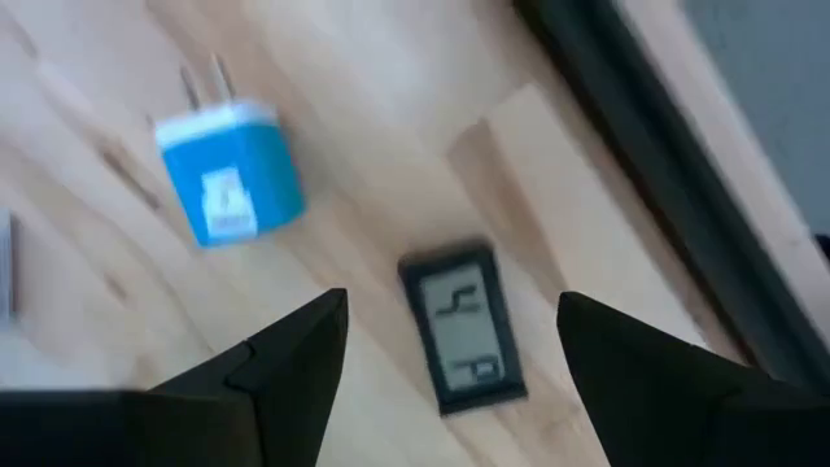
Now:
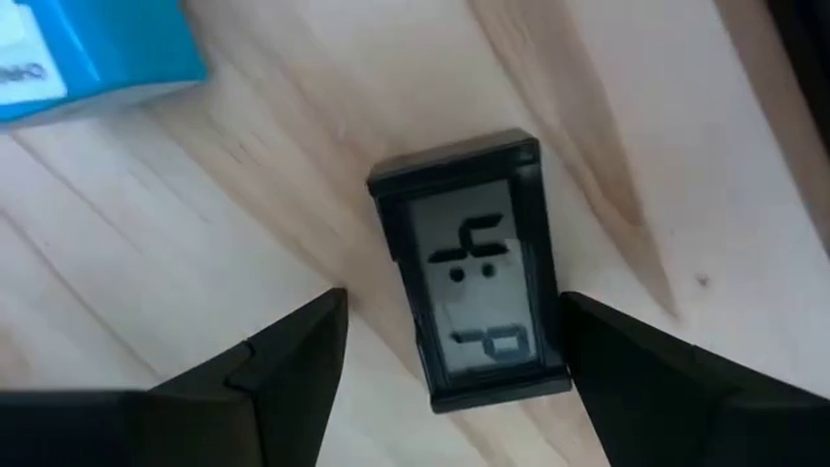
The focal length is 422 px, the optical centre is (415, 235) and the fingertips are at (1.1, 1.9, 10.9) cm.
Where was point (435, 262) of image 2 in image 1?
[438, 317]
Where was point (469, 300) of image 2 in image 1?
[460, 340]
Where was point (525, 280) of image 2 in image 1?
[493, 326]
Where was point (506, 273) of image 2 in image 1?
[481, 322]
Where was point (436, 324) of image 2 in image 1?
[440, 357]
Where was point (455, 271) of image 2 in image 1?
[448, 323]
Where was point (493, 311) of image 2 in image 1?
[475, 347]
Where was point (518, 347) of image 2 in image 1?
[492, 370]
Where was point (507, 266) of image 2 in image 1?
[481, 318]
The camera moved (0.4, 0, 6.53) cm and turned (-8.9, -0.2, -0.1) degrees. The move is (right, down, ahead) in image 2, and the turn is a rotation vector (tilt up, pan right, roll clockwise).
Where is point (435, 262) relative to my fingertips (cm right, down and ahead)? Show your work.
Same point in image 1: (438, 317)
Lens distortion: small, but the parallax is too slight for a reliable depth
Depth ≈ 9.3 cm
Right of the camera = (x - centre x) · depth / focal length = (435 - 415) · 9.3 / 422 = 0.4 cm
Down from the camera = (y - centre y) · depth / focal length = (262 - 235) · 9.3 / 422 = 0.6 cm
Offset = (right, down, depth) - fingertips = (0.4, 0.6, 9.3) - (1.1, 1.9, 10.9) = (-0.7, -1.3, -1.6) cm
Between the fingers? maybe
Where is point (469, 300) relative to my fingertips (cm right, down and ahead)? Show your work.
Same point in image 1: (460, 340)
Lens distortion: small
Corrected for the turn = (460, 340) rotated by (8.9, 0.2, 0.1) degrees = (460, 273)
Parallax in y = 273 - 300 = -27 px
Pixels from centre = 273 - 235 = 38 px
Depth = (focal length · move down - pixels from centre · move ahead) / parallax = (422 · 0 - 38 · 6.53) / (-27) = (0 - 248.14) / (-27) = -248.14 / (-27) = 9.2 cm
Right of the camera = (x - centre x) · depth / focal length = (469 - 415) · 9.2 / 422 = 1.2 cm
Down from the camera = (y - centre y) · depth / focal length = (300 - 235) · 9.2 / 422 = 1.4 cm
Offset = (right, down, depth) - fingertips = (1.2, 1.4, 9.2) - (1.1, 1.9, 10.9) = (0.1, -0.5, -1.7) cm
Between the fingers? maybe
